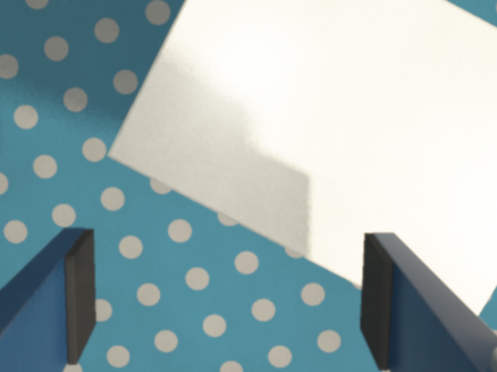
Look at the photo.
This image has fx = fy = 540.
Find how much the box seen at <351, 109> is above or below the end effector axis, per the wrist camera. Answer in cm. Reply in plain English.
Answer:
A correction of 3.6 centimeters up.
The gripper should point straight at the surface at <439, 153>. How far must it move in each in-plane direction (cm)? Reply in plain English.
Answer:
Roughly 5.6 centimeters to the right and 2.4 centimeters up.
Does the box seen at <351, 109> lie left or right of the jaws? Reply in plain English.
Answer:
Right, I think.
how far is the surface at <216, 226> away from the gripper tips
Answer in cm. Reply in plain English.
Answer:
Around 8.5 centimeters, I'd say.
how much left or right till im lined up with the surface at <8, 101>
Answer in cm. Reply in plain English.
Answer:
Maybe 8.3 centimeters to the left.
